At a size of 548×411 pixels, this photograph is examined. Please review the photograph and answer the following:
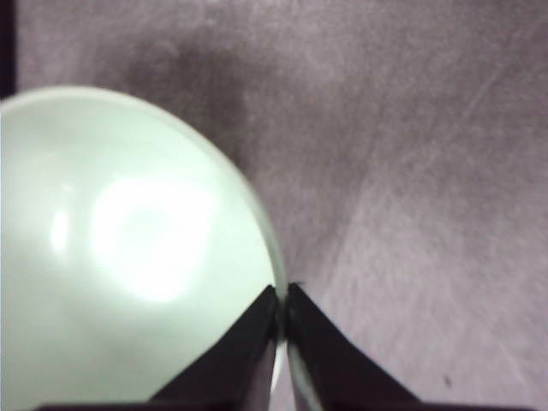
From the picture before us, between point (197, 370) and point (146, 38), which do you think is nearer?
point (197, 370)

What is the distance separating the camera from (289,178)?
0.559 ft

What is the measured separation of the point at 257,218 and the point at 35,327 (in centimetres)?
10.6

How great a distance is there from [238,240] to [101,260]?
0.063 meters

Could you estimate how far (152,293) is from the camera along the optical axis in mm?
168

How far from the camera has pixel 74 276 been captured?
0.163 meters

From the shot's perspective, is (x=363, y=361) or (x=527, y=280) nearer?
(x=363, y=361)

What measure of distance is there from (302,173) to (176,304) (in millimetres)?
78

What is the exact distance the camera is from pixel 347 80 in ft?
0.530

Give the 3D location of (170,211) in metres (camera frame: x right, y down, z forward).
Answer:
(-0.046, 0.003, 0.163)

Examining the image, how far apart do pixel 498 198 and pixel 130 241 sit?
0.156 metres

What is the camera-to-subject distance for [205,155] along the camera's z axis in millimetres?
138

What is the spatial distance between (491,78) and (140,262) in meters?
0.163

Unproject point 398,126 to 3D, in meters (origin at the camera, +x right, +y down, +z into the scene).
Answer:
(0.049, -0.033, 0.162)

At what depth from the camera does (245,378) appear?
7.4cm

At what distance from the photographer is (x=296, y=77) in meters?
0.164

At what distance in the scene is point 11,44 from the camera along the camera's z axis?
0.176 meters

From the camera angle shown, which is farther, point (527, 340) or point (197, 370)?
point (527, 340)

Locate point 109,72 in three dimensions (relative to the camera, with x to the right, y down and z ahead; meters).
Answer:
(-0.077, -0.059, 0.173)

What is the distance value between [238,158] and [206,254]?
0.044 m

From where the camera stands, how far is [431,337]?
0.173m
